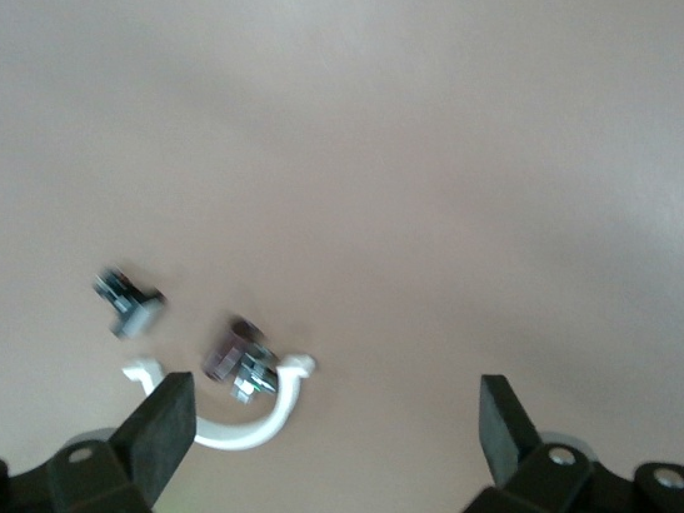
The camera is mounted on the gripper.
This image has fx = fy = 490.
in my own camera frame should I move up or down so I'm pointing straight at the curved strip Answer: down
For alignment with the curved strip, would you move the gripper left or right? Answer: left
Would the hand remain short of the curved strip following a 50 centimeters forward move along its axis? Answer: Nope
